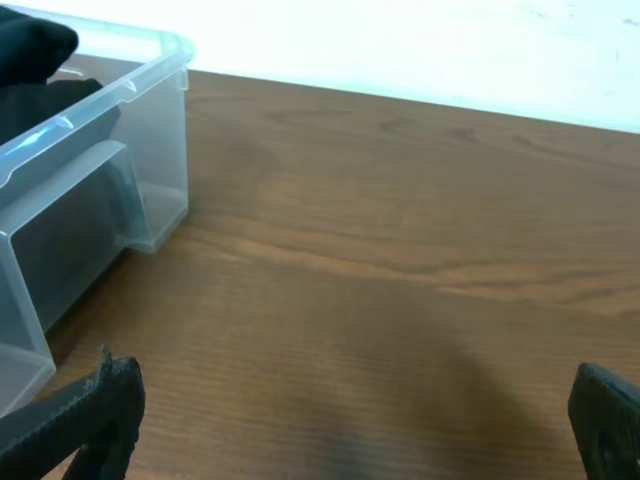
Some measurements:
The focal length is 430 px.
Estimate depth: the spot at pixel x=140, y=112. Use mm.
280 mm.

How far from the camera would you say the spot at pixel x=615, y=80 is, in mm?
528 mm.

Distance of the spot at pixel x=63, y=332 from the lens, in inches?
11.2 in.

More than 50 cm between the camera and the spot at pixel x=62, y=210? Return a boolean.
False

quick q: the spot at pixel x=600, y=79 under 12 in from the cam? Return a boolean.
False

